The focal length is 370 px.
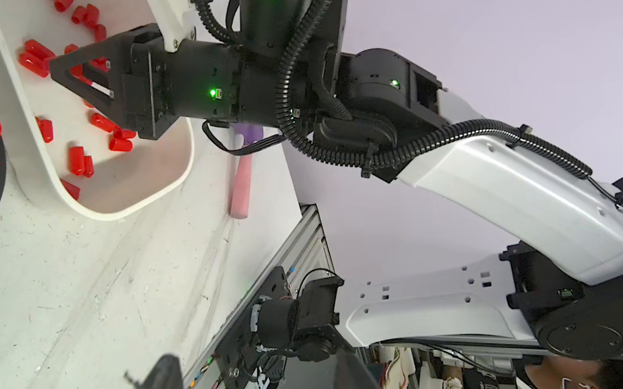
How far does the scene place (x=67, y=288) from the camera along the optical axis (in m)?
0.308

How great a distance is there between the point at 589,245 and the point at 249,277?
40.2cm

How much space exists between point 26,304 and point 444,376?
1.468 meters

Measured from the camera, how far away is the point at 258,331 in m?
0.532

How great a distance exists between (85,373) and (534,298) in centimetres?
39.4

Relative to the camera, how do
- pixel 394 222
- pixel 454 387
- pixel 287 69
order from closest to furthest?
pixel 287 69
pixel 394 222
pixel 454 387

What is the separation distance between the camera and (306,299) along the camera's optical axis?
1.670 feet

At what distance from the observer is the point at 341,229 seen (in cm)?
84.9

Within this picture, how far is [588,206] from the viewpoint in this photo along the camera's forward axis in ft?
0.985

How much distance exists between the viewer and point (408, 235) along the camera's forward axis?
0.805 m

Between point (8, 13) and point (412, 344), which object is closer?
point (8, 13)

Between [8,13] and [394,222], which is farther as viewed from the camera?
[394,222]

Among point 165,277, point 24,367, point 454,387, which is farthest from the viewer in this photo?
point 454,387

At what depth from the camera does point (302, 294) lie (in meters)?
0.519

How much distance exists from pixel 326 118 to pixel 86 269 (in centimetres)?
25.3

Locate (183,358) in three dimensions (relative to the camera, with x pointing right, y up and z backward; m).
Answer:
(-0.147, -0.172, -0.424)

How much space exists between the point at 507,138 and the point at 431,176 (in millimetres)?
59

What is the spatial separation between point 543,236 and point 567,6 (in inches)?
17.21

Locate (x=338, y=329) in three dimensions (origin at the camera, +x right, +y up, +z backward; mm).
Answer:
(28, -148, -468)

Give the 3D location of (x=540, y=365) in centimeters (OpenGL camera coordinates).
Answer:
(41.7, -29.4, -78.6)

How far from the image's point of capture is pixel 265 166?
654 mm

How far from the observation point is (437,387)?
1.392 meters

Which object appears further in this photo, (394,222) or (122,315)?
(394,222)
